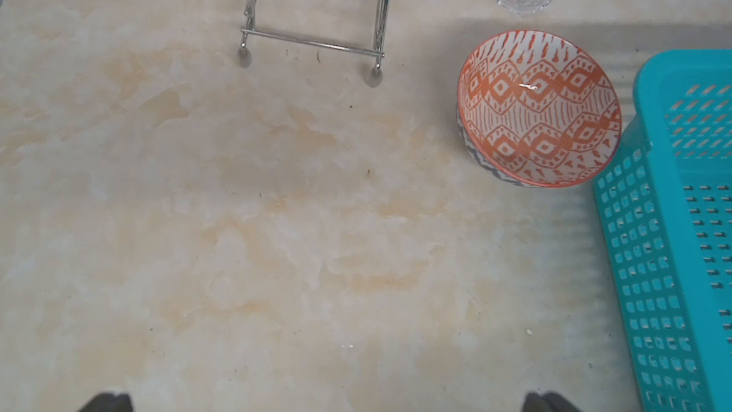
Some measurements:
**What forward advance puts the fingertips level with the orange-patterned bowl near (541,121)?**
Something like 25.5 centimeters.

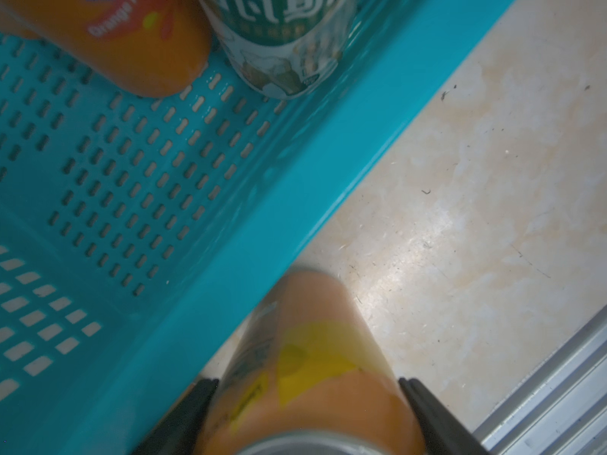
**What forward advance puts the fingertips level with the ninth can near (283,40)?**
Something like 3.7 centimeters.

